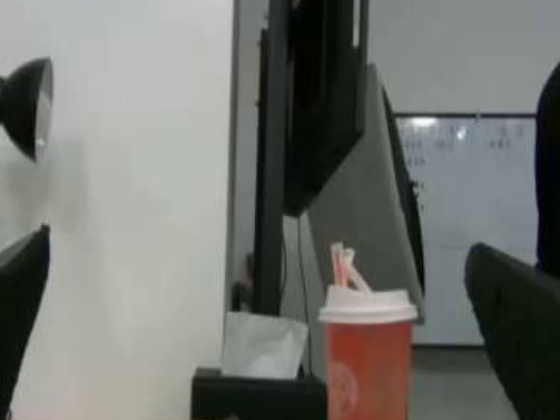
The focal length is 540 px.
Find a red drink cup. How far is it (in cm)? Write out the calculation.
Position in the image: (367, 416)
Edge pixels: (327, 407), (407, 413)
Apparent size = √((407 − 327)² + (413 − 407)²) = 80 px
Actual size ≈ 7.1 cm
Distance = focal length × actual size / apparent size = 540 × 7.1 / 80 = 47.9 cm
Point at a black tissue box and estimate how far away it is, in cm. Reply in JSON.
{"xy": [259, 407], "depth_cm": 79.3}
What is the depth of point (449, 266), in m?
3.04
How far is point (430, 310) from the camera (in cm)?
303.2
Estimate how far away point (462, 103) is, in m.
3.03
